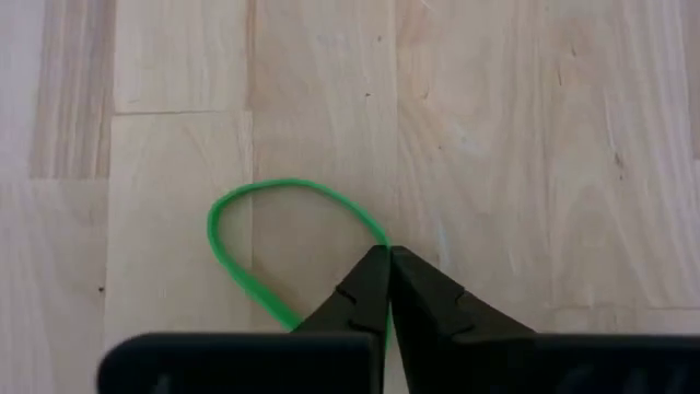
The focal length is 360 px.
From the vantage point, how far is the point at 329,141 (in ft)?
0.28

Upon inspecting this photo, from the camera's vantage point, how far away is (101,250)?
3.39 inches

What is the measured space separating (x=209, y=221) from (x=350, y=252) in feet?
0.12

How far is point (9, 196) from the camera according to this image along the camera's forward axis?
0.09m

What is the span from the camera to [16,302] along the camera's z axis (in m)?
0.09

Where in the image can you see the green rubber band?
(263, 197)

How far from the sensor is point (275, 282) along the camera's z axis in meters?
0.09

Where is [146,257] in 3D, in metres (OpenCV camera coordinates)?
(-0.050, 0.014, 0.086)

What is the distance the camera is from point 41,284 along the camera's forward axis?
0.281 feet

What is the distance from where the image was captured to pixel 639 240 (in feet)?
0.28

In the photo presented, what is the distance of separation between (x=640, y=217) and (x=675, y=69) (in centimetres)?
3.7

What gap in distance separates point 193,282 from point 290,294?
0.079ft

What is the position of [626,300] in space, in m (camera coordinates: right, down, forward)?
(0.067, 0.025, 0.085)

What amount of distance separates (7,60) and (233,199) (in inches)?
2.52

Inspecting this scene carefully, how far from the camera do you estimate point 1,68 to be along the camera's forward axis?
0.09 metres
